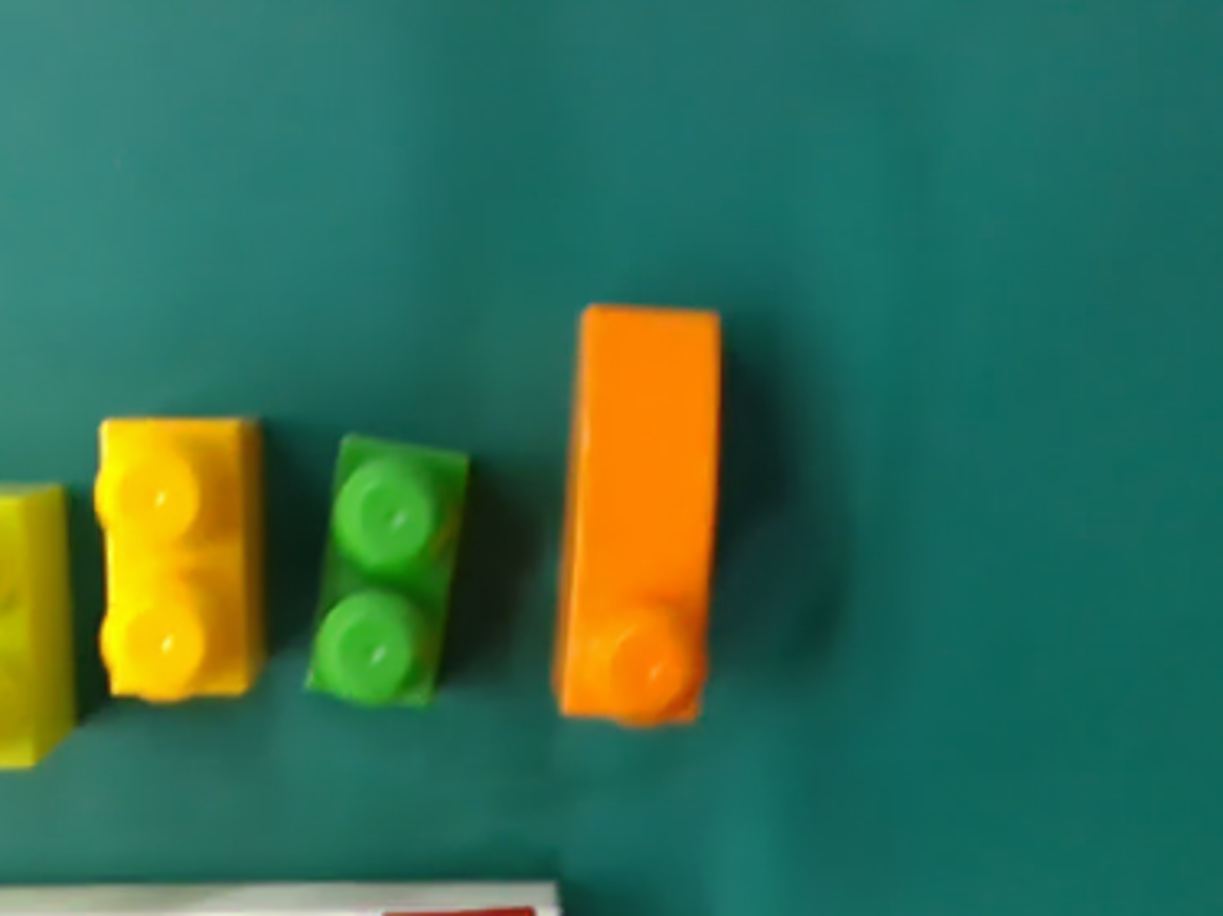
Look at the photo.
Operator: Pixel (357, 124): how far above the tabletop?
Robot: Its height is 0.0 cm.
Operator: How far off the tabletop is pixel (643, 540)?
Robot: Its height is 3.9 cm.
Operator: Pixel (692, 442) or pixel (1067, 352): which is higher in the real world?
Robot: It's pixel (692, 442).
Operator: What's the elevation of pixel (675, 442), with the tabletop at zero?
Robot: Its height is 3.4 cm.
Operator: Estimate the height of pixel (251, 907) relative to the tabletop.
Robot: It's 1.8 cm up.
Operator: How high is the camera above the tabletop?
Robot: It's 37.2 cm up.
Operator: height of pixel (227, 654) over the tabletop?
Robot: Its height is 4.2 cm.
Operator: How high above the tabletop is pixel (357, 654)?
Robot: It's 3.9 cm up.
